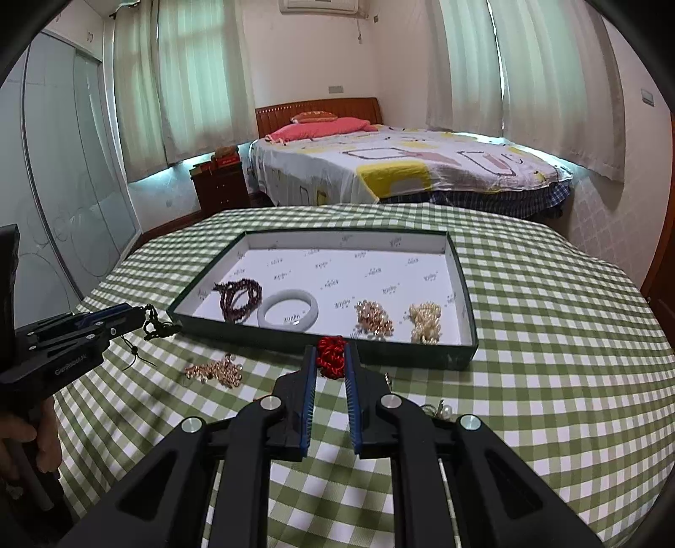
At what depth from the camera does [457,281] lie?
270 mm

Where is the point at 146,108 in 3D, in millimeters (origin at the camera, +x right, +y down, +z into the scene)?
(-1654, -1650, 1448)

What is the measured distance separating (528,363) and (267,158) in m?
1.725

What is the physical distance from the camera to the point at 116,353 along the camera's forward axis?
0.265 metres

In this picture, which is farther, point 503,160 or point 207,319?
point 503,160

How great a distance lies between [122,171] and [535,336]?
2.972m

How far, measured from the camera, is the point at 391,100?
2173 millimetres

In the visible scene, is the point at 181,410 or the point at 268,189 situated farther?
the point at 268,189

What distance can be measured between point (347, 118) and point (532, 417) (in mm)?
2529

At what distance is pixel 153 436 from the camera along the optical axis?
0.173m

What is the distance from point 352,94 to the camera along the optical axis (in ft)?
7.430

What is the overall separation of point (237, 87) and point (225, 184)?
997 mm

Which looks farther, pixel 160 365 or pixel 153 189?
pixel 153 189

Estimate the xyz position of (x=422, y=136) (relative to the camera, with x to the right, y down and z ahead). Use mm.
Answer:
(623, -1018, 1412)

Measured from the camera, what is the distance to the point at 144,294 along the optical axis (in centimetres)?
37.8

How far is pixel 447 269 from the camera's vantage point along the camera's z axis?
12.73 inches

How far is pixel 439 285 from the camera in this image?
301mm
